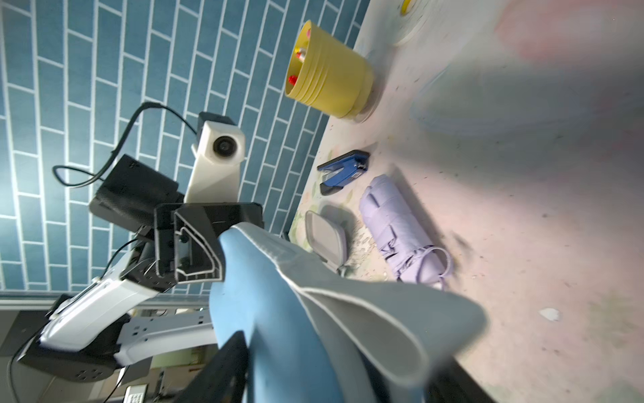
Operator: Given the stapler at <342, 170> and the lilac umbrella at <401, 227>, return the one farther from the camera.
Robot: The stapler
